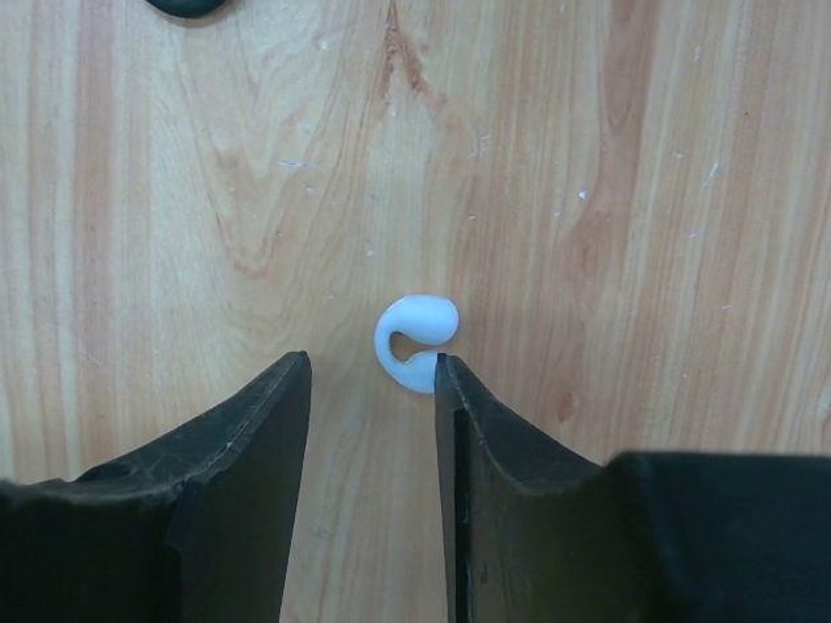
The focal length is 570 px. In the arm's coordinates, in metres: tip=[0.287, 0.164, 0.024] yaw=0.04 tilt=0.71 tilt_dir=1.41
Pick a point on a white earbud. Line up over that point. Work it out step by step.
White earbud: pixel (423, 316)
Where the gripper would land: (360, 358)
Offset right in the image: about 0.018 m
Offset up in the image: about 0.012 m
Image right, in the arm's axes = (cos(yaw), sin(yaw)) = (cos(0.04), sin(0.04)) = (0.999, 0.040)
Image up, in the arm's axes = (-sin(yaw), cos(yaw)) = (-0.040, 0.999)
Move = offset right * image right + offset up * image up = 0.018 * (0.999, 0.040) + 0.012 * (-0.040, 0.999) = (0.018, 0.013) m
Target = tip + move = (0.287, 0.164) + (0.018, 0.013) = (0.305, 0.177) m
Distance to move = sqrt(0.018^2 + 0.013^2) = 0.022 m
Lined up before moving (within 0.02 m)? 0.022 >= 0.02, so no
